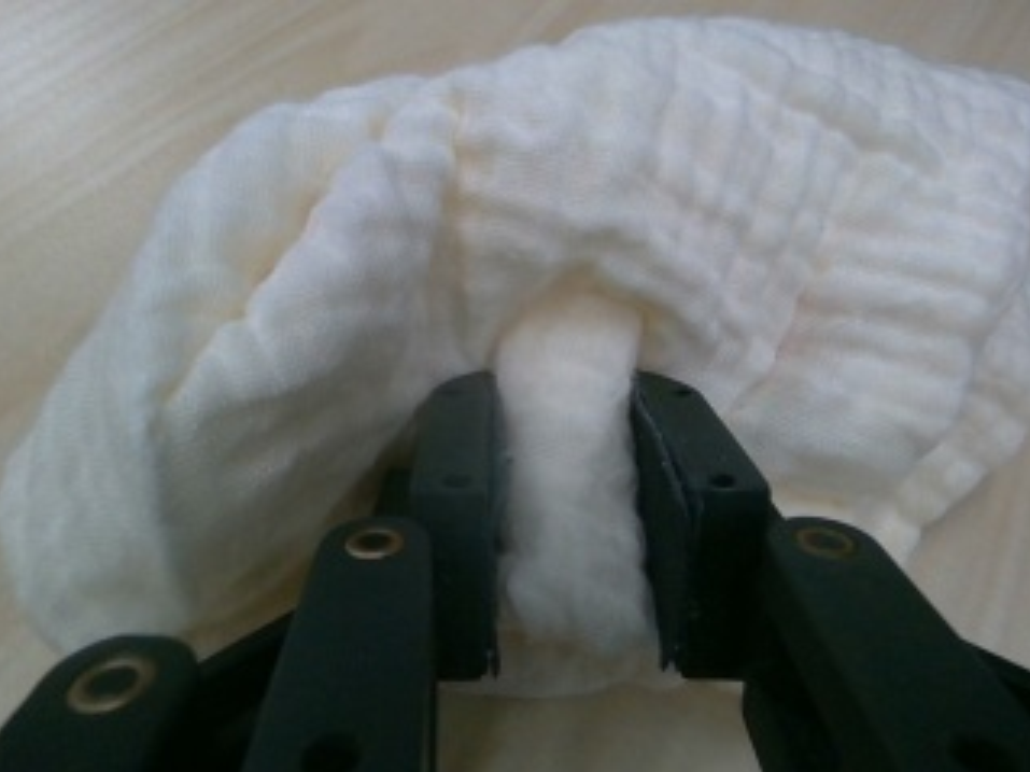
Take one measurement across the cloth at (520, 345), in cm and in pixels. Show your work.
Physical size ≈ 8.3 cm
Edge pixels: (492, 64), (556, 694)
Size in pixels = √((556 − 492)² + (694 − 64)²) = 633 px
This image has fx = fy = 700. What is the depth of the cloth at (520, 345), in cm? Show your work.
Distance = focal length × physical size ÷ size in pixels = 700 × 8.3 ÷ 633 = 9.2 cm
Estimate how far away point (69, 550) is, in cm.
8.0
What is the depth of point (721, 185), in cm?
9.5
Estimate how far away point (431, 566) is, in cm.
6.6
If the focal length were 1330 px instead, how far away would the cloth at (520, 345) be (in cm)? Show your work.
Distance = focal length × physical size ÷ size in pixels = 1330 × 8.3 ÷ 633 = 17.4 cm
